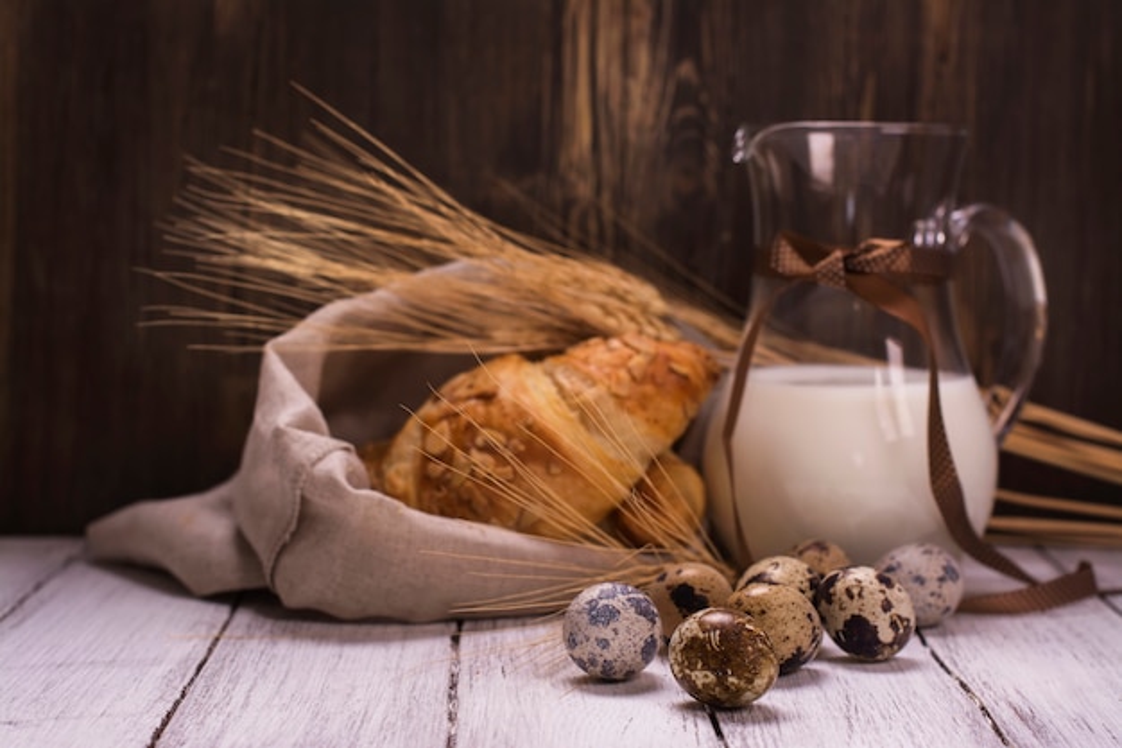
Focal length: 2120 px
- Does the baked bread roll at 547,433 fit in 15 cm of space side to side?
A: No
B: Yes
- B: Yes
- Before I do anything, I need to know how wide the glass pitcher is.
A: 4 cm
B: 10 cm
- B: 10 cm
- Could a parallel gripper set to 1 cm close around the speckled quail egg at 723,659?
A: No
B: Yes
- A: No
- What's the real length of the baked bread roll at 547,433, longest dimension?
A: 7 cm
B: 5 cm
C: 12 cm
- C: 12 cm
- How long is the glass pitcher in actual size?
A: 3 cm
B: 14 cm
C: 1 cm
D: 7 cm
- B: 14 cm
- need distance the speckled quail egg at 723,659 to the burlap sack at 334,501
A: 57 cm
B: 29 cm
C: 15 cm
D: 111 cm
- C: 15 cm
